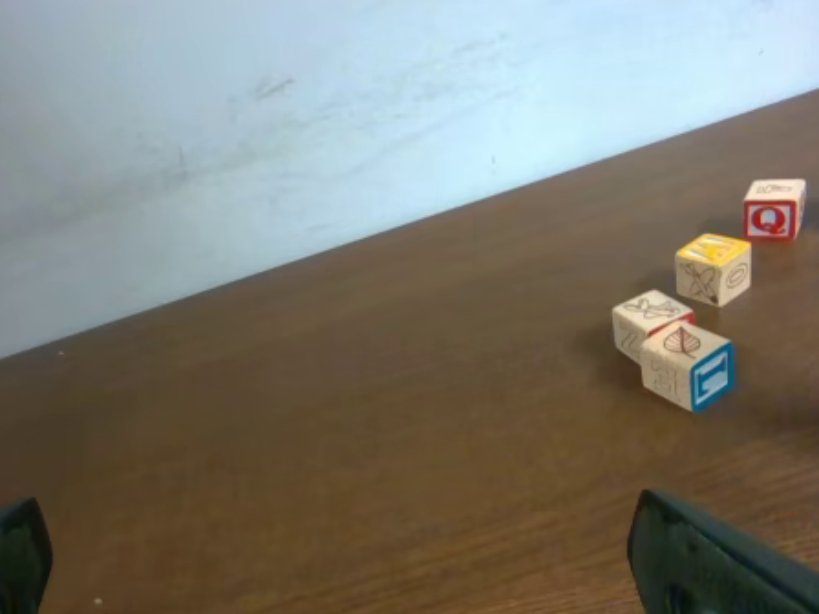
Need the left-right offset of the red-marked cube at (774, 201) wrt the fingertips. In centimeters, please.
right: 28.2
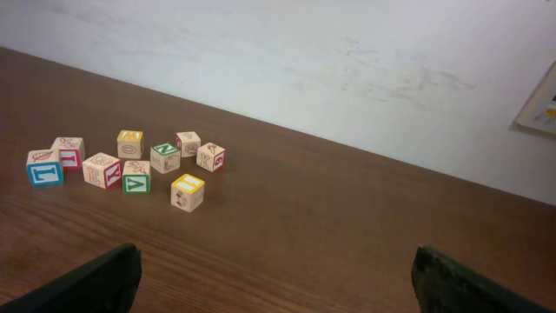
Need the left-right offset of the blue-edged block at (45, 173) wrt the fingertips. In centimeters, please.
left: 27.1
